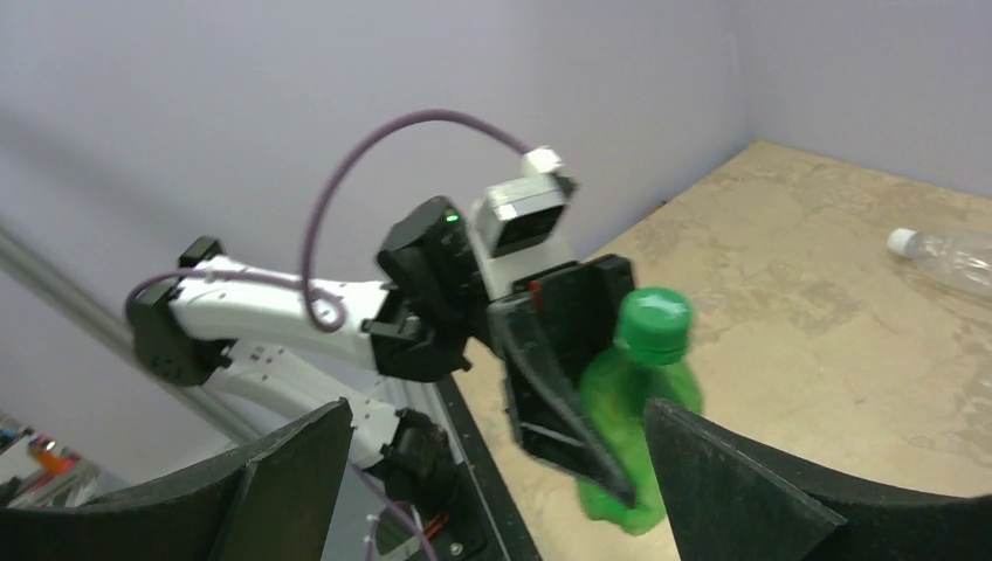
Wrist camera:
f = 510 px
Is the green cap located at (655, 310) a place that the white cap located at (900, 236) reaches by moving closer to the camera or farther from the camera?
Closer.
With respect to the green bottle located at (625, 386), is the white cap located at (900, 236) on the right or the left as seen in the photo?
Right.
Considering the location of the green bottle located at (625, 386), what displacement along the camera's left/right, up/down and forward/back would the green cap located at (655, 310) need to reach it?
Left: 5 mm, down: 39 mm and forward: 35 mm.
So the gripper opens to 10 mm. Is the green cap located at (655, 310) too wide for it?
Yes.
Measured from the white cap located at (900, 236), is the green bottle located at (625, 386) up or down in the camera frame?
Down.
